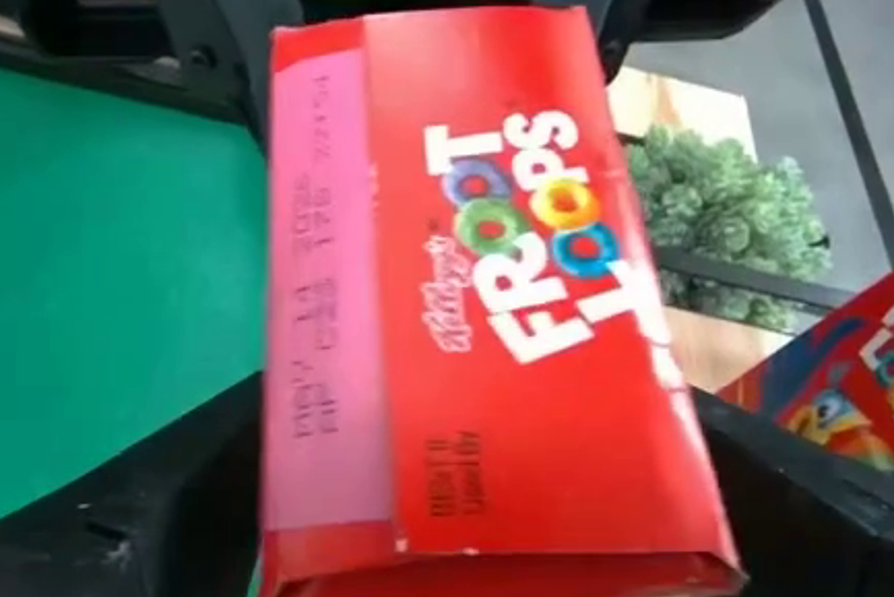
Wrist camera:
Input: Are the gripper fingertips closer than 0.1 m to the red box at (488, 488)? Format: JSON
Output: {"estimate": true}
